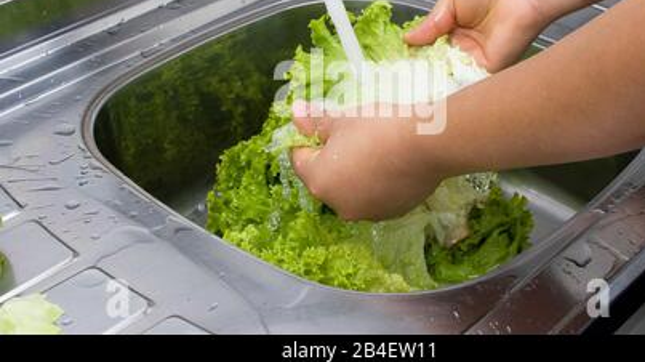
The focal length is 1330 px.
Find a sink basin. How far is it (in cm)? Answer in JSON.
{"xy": [237, 103], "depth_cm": 127.4}
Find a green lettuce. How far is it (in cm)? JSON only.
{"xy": [364, 247], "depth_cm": 105.8}
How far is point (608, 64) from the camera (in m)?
0.86
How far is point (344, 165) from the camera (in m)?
0.98
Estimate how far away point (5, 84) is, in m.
1.14
